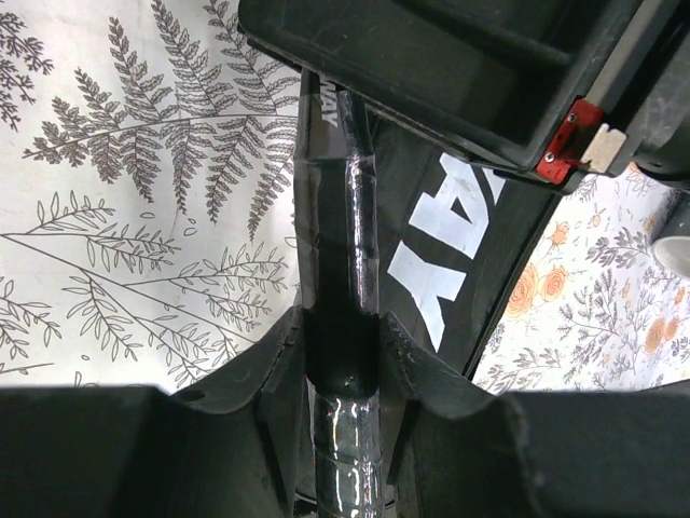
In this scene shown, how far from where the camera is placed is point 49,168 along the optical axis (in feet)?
0.459

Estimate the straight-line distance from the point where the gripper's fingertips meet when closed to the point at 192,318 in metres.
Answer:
0.070

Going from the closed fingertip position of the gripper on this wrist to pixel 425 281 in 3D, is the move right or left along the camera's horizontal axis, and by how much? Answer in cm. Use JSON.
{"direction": "right", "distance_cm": 4.1}

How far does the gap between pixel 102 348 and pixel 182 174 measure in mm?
74

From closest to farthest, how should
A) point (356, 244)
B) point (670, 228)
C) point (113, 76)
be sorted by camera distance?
point (356, 244) < point (113, 76) < point (670, 228)

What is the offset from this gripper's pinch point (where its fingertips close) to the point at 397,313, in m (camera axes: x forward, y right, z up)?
(0.057, 0.027, -0.005)

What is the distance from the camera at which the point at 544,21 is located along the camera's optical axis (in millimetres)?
97

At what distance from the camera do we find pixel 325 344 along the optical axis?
0.421ft

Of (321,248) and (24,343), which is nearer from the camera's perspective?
(321,248)

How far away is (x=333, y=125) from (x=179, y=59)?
0.078 meters

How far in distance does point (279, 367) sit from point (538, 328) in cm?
28.3

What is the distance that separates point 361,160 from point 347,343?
0.054 m

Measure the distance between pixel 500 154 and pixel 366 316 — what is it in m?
0.060

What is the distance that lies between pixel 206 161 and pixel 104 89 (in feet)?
0.135

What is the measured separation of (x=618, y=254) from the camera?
1.182 feet

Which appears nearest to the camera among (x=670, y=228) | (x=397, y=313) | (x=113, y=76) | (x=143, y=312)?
(x=113, y=76)

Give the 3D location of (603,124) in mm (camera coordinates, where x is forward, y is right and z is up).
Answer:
(90, 56, 30)

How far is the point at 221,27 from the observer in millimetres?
157

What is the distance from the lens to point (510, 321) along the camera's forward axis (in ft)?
0.981

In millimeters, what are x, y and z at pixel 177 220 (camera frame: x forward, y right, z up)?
(165, -67, 17)

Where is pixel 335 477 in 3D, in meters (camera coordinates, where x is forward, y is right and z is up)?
(0.140, -0.004, -0.072)

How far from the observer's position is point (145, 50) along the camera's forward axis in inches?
5.76

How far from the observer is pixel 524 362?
0.320 m

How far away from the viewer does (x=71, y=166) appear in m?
0.143

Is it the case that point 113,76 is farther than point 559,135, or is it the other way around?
point 113,76

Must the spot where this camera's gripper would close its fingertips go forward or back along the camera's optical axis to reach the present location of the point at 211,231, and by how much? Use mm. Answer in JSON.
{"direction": "forward", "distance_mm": 24}

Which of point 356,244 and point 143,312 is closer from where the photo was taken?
point 356,244
